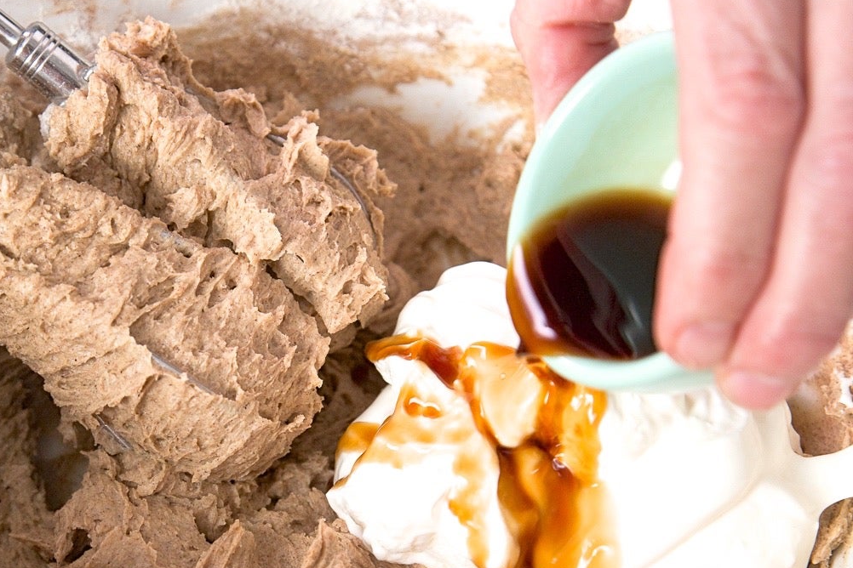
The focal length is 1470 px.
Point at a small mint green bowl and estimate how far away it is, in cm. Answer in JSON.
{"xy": [609, 158], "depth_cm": 27.7}
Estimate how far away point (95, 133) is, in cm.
31.1
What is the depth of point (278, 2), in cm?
35.5
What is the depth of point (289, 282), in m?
0.323
